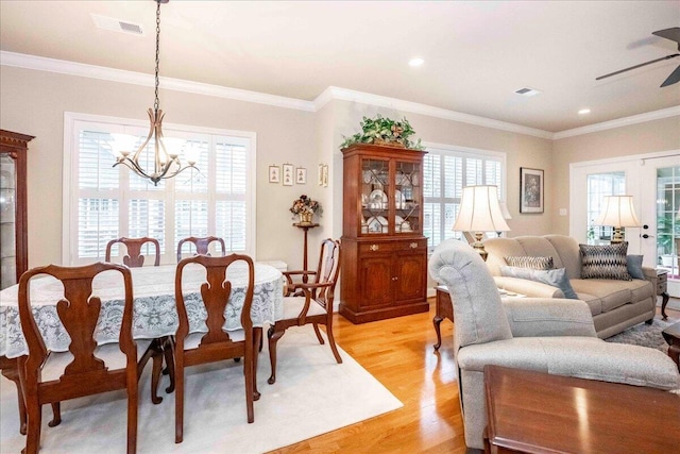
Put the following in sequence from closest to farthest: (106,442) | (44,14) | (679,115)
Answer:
(106,442)
(44,14)
(679,115)

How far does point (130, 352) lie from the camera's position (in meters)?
1.61

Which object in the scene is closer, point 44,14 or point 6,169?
point 44,14

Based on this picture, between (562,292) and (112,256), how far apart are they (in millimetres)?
4194

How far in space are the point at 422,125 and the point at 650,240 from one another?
3.74 meters

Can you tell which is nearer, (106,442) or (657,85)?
(106,442)

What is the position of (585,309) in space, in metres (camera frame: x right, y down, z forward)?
(1.47, 0.50, 1.94)

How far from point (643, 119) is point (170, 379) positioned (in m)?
6.67

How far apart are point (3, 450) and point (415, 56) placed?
394 centimetres

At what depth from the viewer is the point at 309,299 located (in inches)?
98.0

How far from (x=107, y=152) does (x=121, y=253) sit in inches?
42.3

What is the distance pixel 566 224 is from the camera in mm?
5652

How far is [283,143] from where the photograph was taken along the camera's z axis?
4191mm

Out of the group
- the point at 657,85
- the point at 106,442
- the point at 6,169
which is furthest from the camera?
the point at 657,85

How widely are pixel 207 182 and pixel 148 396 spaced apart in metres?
2.36

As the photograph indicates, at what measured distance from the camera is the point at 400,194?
401cm

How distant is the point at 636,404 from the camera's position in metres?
1.08

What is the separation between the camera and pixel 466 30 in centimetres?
262

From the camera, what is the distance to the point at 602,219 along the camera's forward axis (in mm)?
3996

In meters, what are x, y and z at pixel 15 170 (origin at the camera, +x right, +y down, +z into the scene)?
(-2.88, -0.50, 2.87)

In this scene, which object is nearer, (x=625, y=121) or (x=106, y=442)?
(x=106, y=442)

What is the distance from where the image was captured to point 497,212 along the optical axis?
251 cm

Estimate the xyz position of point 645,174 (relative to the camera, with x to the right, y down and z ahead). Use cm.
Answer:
(447, -76, 475)
